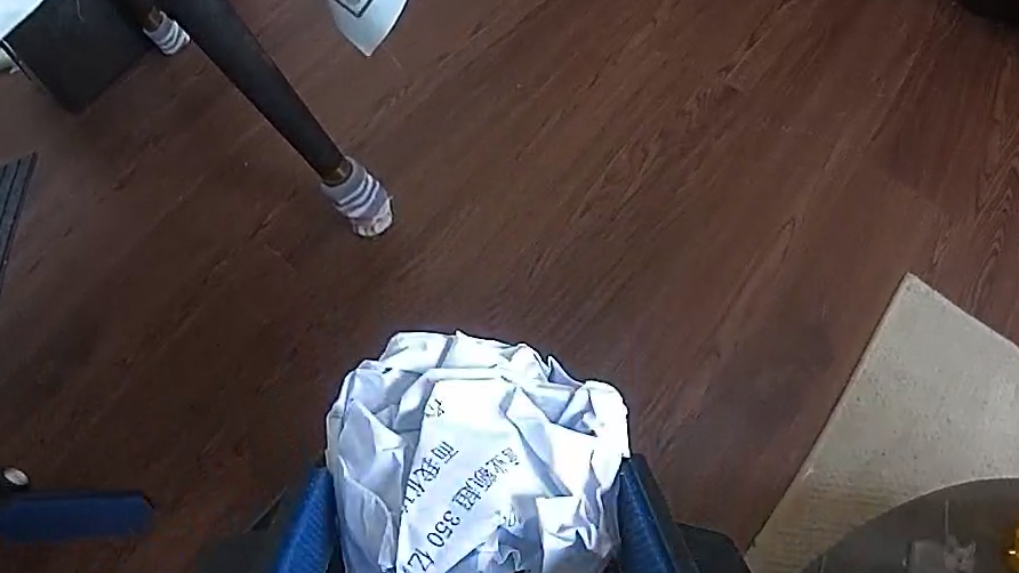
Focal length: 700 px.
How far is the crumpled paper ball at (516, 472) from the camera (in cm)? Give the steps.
Real span ≈ 4.8 cm
Edge pixels: (333, 494), (622, 460)
Span in pixels = √((622 − 333)² + (494 − 460)²) = 291 px
Depth = focal length × real span ÷ span in pixels = 700 × 4.8 ÷ 291 = 11.5 cm
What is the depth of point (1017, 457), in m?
0.504
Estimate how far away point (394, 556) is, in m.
0.102
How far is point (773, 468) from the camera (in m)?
0.557
